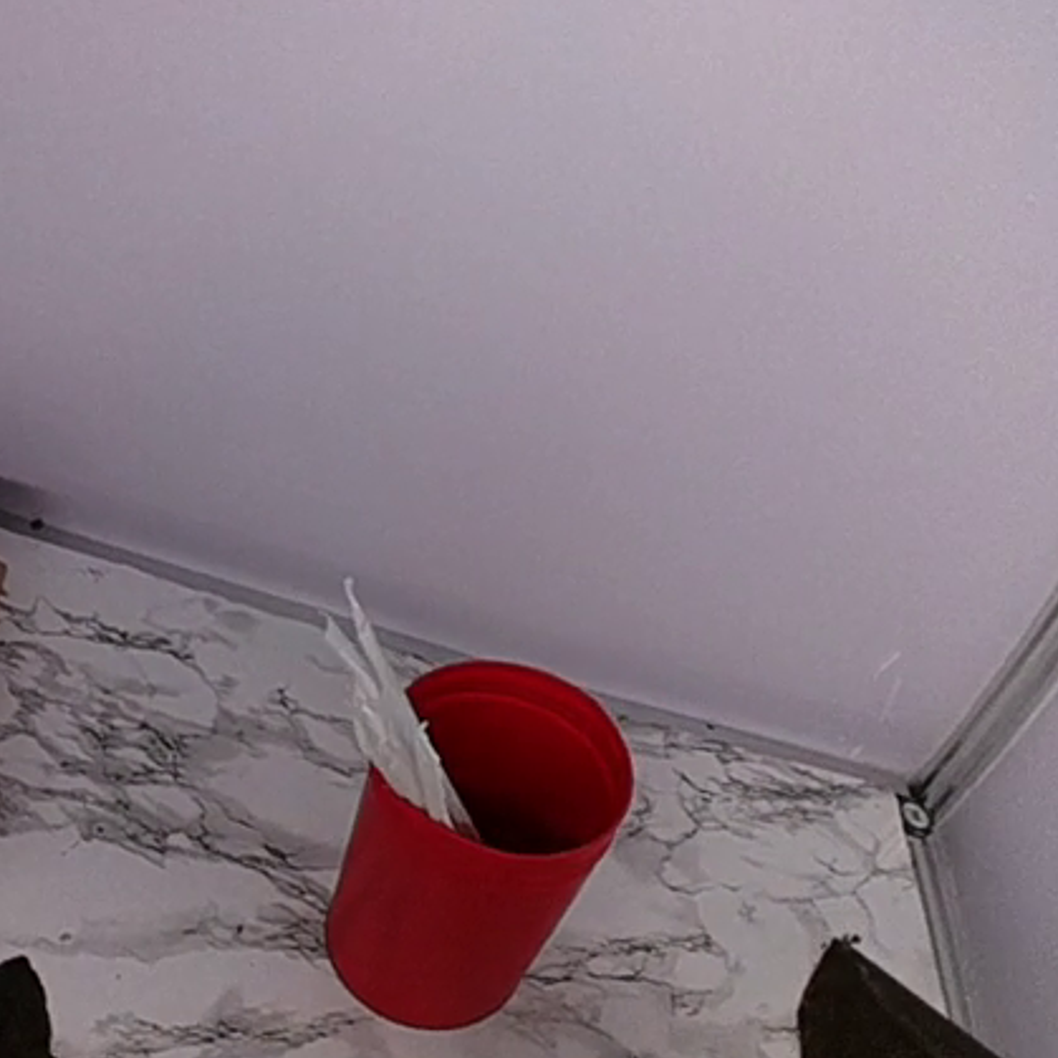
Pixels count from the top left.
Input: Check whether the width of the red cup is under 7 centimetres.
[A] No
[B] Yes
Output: A
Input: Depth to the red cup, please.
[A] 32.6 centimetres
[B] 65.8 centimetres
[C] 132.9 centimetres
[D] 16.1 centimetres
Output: A
